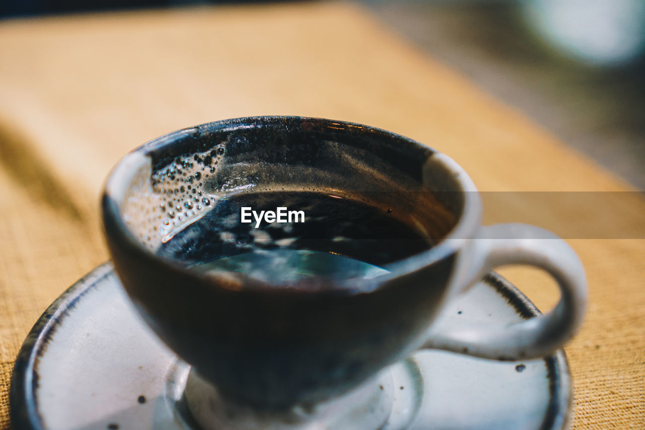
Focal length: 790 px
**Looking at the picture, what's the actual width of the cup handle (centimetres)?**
3.1

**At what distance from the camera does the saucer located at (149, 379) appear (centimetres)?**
20.8

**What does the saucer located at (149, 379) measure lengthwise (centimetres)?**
14.3

